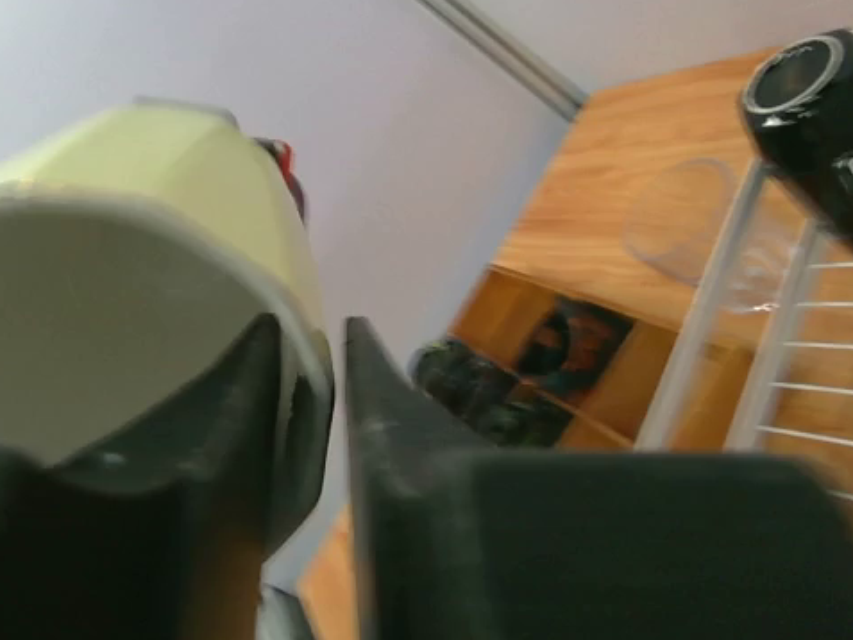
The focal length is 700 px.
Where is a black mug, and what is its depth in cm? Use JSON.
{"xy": [830, 108], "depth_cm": 31.8}
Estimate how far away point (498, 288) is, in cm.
72.7
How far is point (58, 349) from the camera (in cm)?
15.5
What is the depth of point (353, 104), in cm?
85.1
